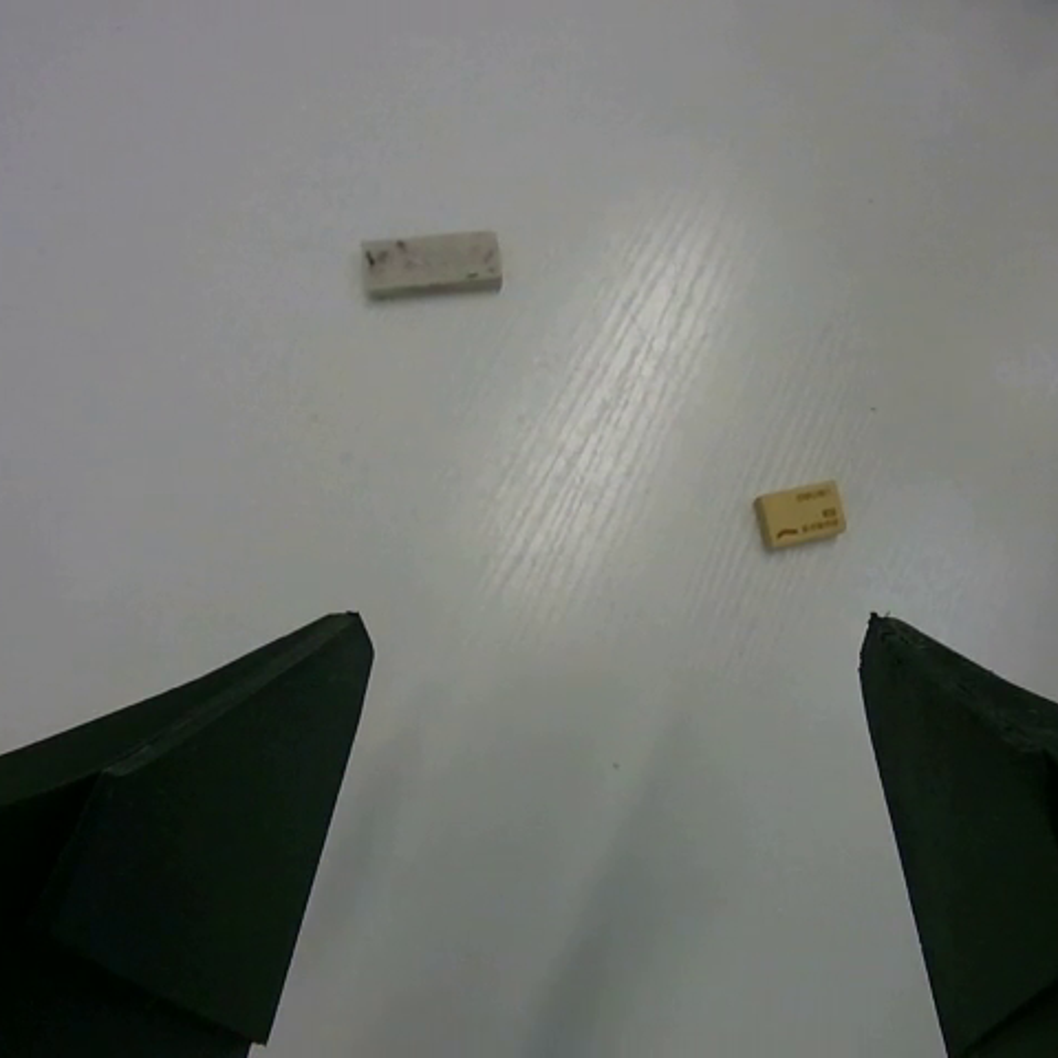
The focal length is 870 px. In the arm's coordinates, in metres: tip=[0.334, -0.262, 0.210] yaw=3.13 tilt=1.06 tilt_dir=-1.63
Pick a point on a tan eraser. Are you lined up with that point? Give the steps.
Tan eraser: pixel (801, 516)
Where the gripper would land, going straight down: (586, 668)
Error right in the picture ≈ 0.085 m
Error up in the picture ≈ 0.060 m
Picture right, in the arm's axes = (cos(yaw), sin(yaw)) = (cos(3.13), sin(3.13)) = (-1.000, 0.012)
Picture up, in the arm's axes = (-sin(yaw), cos(yaw)) = (-0.012, -1.000)
Move = error right × picture right + error up × picture up = 0.085 × (-1.000, 0.012) + 0.060 × (-0.012, -1.000) = (-0.086, -0.059) m
Target = tip + move = (0.334, -0.262) + (-0.086, -0.059) = (0.248, -0.321) m
Distance to move = √((-0.086)² + (-0.059)²) = 0.104 m
Lined up (within 0.02 m)? 0.104 ≥ 0.02, so no
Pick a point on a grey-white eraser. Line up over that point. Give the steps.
Grey-white eraser: pixel (433, 263)
Where the gripper would land, going straight down: (586, 668)
Error right in the picture ≈ -0.063 m
Error up in the picture ≈ 0.159 m
Picture right, in the arm's axes = (cos(yaw), sin(yaw)) = (cos(3.13), sin(3.13)) = (-1.000, 0.012)
Picture up, in the arm's axes = (-sin(yaw), cos(yaw)) = (-0.012, -1.000)
Move = error right × picture right + error up × picture up = -0.063 × (-1.000, 0.012) + 0.159 × (-0.012, -1.000) = (0.061, -0.160) m
Target = tip + move = (0.334, -0.262) + (0.061, -0.160) = (0.395, -0.422) m
Distance to move = √(0.061² + (-0.160)²) = 0.171 m
Lined up before the move (within 0.02 m)? 0.171 ≥ 0.02, so no
